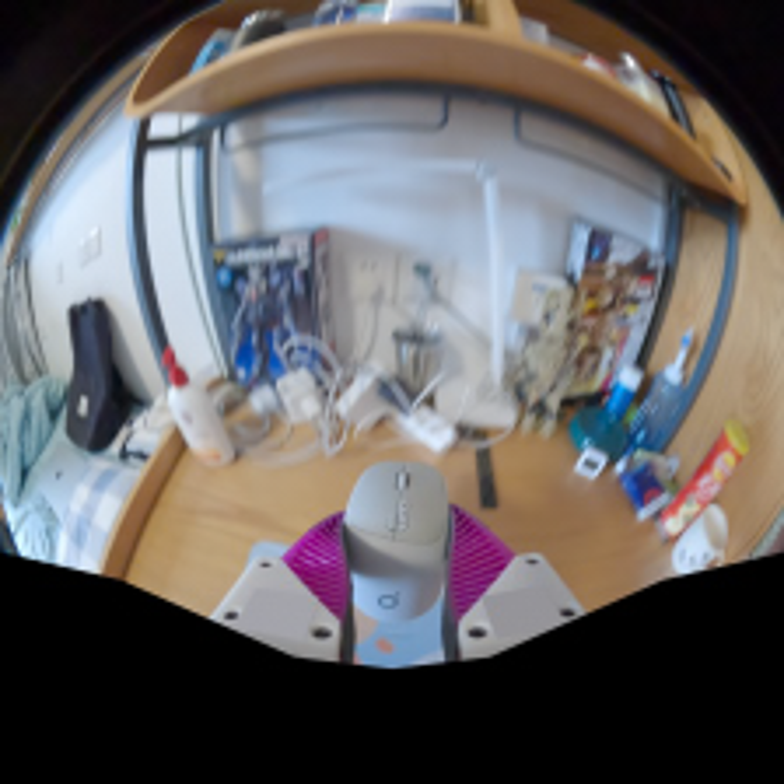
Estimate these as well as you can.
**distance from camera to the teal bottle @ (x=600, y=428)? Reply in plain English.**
Around 45.5 cm.

